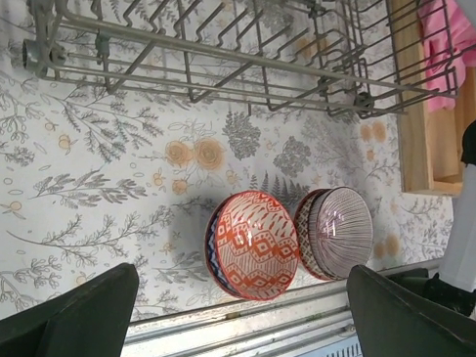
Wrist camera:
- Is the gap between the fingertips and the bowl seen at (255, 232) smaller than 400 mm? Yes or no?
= yes
